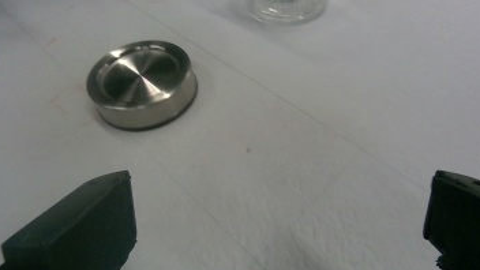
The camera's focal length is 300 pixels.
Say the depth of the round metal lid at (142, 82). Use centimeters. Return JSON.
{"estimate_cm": 20.1}

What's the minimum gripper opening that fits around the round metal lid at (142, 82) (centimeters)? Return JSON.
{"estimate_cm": 6.7}

